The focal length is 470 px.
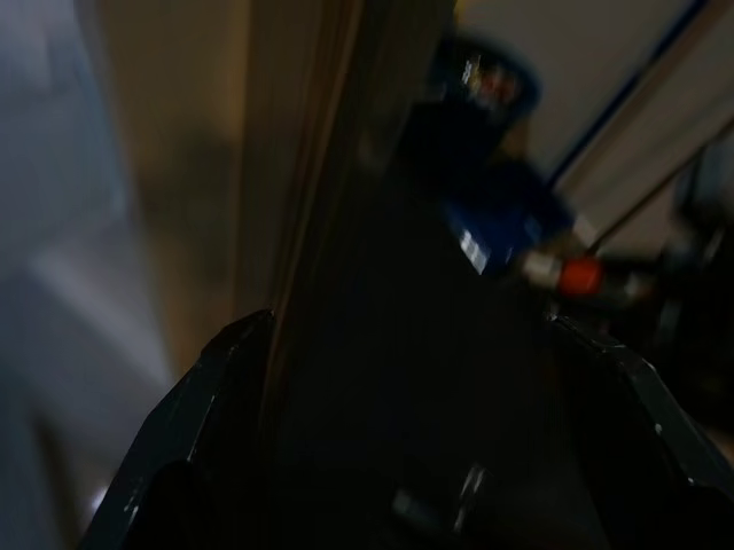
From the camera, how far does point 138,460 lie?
0.217ft

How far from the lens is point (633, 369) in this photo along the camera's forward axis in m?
0.079

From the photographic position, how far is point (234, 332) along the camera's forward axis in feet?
0.304

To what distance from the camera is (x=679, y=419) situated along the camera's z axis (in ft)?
0.241

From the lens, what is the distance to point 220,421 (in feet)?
0.244

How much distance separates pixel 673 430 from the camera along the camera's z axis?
0.237ft

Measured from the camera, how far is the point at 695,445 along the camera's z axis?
69 mm

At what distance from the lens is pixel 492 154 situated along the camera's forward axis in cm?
94.9

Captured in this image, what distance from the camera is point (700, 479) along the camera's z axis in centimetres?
6.5

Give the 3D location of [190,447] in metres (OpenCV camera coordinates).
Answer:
(-0.025, 0.025, 0.067)
